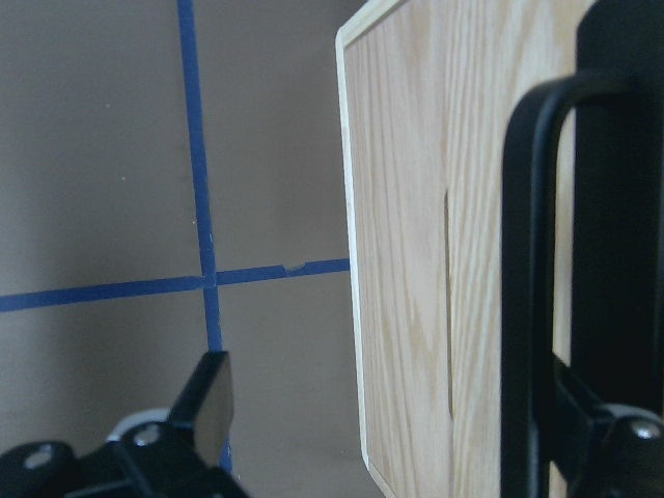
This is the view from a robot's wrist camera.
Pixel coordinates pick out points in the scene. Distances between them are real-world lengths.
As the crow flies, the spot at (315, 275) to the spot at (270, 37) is 171 mm.
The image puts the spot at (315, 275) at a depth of 366 mm.
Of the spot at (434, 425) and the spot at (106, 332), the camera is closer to the spot at (434, 425).
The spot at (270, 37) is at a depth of 335 mm.
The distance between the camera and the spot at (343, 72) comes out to 341 mm.
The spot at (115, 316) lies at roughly 325 mm from the camera.
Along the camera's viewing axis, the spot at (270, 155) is 344 mm out.
